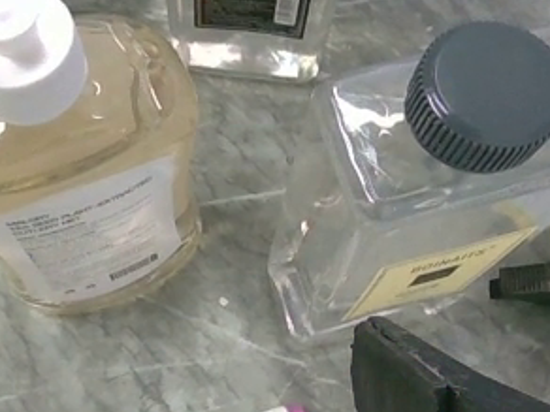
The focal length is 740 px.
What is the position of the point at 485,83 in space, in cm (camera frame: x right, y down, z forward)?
(4.8, -2.8, 18.2)

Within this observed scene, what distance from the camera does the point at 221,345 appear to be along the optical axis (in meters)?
0.33

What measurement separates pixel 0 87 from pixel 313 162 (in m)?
0.09

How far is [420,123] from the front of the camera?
0.19 metres

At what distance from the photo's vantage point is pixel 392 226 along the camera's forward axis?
0.19 m

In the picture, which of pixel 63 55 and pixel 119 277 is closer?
pixel 63 55

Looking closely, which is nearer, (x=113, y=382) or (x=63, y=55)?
(x=63, y=55)

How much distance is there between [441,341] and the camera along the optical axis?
34.2cm

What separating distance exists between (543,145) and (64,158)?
4.82 inches

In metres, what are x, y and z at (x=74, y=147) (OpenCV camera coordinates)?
(-0.054, -0.016, 0.196)

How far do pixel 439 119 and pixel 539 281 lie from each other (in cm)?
16.4

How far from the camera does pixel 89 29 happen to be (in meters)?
0.21

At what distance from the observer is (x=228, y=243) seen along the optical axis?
13.79 inches

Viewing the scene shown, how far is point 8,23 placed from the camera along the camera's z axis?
16.5 cm

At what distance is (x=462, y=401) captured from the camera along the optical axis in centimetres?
10.1

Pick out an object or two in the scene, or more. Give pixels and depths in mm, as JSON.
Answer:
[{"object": "dark-capped bottle", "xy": [449, 179], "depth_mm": 190}, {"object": "amber bottle", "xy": [57, 170], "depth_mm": 199}]

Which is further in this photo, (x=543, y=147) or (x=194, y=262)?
(x=194, y=262)

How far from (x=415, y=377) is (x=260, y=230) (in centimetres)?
23.8
